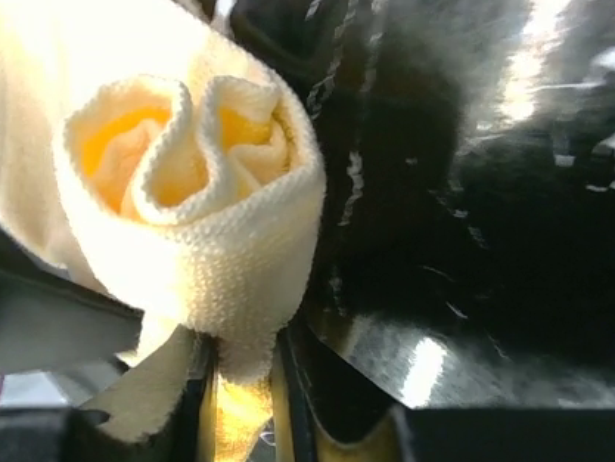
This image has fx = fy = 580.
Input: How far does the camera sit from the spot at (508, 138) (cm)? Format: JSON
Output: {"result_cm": 9.5}
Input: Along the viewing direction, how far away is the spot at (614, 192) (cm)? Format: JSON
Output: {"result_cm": 8.8}
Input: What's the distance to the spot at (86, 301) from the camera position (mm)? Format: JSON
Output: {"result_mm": 175}
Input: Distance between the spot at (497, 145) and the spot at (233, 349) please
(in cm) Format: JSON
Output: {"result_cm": 6.4}
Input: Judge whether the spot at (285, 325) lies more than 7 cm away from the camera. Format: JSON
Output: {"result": true}
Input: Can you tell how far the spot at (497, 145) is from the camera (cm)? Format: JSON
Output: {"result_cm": 9.7}
